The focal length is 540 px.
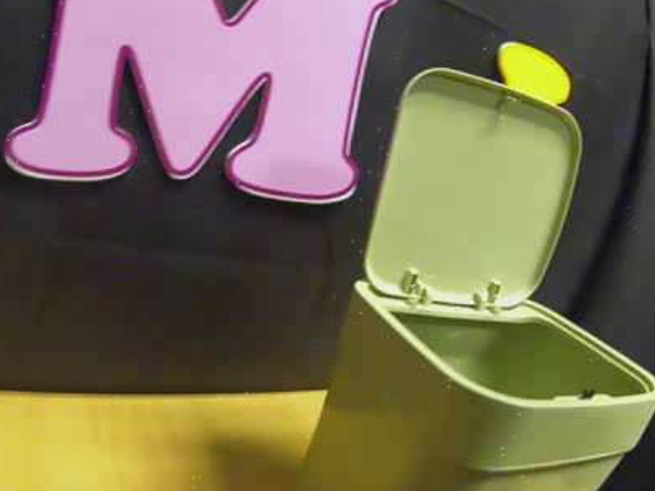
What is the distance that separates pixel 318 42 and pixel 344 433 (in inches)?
15.63

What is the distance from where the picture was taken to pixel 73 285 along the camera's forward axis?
0.480 meters

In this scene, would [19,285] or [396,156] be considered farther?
[19,285]

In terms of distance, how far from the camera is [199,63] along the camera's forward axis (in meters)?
0.450

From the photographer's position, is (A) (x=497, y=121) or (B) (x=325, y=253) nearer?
(A) (x=497, y=121)

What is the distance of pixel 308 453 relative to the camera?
43.8 cm

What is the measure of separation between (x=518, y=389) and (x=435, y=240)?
0.608 feet

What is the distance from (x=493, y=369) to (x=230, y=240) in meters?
0.304

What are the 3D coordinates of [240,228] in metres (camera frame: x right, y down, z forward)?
(-0.088, -0.019, 0.536)

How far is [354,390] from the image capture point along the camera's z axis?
1.227ft

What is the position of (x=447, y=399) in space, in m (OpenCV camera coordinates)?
(0.069, 0.086, 0.268)

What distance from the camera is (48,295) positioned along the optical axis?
0.472 meters

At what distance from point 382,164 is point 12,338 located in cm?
45.8

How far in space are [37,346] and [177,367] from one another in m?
0.169

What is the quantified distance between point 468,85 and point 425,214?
0.119 meters

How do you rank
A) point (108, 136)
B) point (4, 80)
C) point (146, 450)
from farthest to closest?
point (146, 450) → point (108, 136) → point (4, 80)

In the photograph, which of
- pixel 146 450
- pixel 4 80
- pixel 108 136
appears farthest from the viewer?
pixel 146 450

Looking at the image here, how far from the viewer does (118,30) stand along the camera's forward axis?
40.3 centimetres

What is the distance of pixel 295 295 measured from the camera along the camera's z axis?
1.973 feet

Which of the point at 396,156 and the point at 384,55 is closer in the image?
the point at 396,156

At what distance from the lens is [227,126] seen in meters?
0.484

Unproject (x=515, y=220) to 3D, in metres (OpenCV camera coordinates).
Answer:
(0.171, -0.027, 0.453)

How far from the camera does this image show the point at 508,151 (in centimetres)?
42.7
